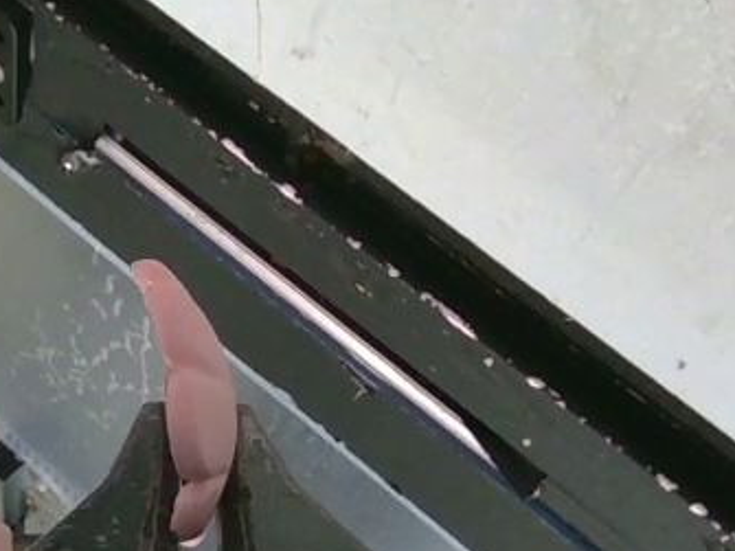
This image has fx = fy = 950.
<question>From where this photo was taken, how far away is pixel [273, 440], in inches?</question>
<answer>19.2 inches.</answer>
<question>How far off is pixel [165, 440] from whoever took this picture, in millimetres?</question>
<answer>115 millimetres.</answer>
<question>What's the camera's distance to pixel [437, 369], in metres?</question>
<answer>0.371 metres.</answer>
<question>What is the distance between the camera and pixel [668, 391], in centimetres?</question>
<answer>32.6 centimetres.</answer>
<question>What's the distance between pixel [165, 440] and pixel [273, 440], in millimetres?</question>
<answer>378 millimetres.</answer>
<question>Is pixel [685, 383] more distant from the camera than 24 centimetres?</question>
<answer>Yes.</answer>
